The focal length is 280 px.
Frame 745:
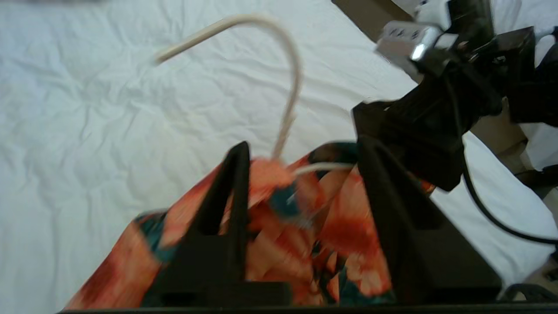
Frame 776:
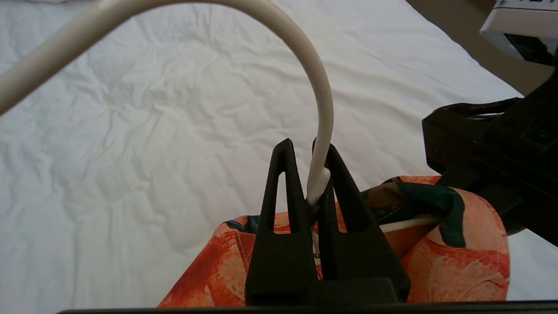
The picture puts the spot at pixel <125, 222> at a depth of 43.5 cm.
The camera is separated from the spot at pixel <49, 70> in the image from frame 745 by 58.3 cm.
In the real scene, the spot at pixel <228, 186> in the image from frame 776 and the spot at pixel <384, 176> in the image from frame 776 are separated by 25.5 cm, point to point.
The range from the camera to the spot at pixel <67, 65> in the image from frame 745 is 59.5 cm.
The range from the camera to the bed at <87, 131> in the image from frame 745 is 52.7 cm.
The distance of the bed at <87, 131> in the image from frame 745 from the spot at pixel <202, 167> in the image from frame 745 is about 22.9 cm.
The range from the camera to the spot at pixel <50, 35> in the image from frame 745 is 62.8 cm.
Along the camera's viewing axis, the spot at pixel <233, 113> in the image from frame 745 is 58.5 cm out.
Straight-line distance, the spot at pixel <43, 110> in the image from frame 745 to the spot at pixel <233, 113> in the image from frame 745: 36.0 cm.
